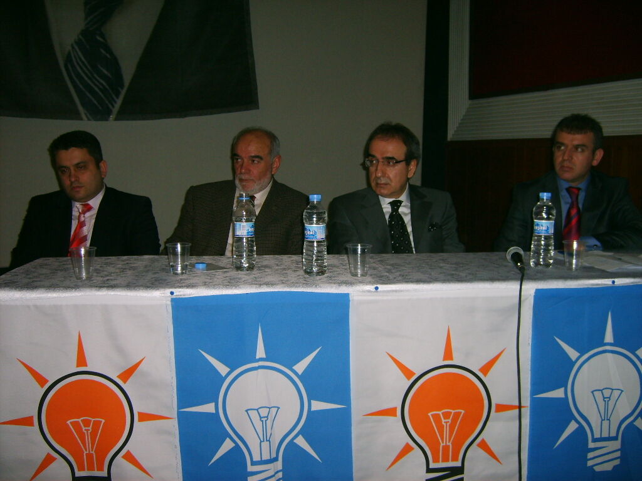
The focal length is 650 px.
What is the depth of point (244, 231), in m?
1.77
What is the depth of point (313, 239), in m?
1.69
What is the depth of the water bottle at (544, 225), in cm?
185.6
